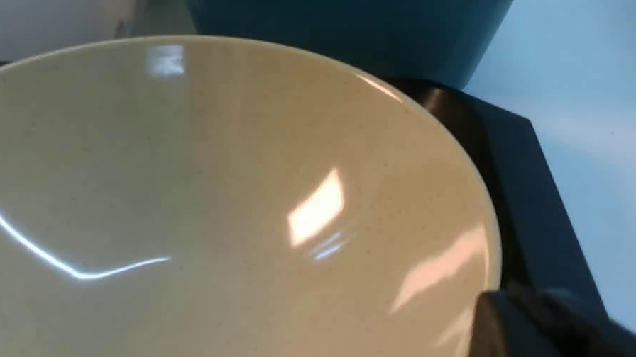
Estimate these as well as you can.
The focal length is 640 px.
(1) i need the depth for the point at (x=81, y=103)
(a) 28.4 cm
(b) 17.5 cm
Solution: a
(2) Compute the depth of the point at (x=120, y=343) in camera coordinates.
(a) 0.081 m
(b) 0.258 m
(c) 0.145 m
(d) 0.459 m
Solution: b
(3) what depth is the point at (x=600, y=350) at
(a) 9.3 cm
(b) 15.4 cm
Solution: a
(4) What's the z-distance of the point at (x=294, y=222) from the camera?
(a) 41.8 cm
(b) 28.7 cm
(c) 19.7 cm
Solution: b
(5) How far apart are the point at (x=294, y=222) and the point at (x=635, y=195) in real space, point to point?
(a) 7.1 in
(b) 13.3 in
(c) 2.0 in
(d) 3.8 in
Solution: a
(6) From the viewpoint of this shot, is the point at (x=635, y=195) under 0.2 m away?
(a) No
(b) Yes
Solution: a
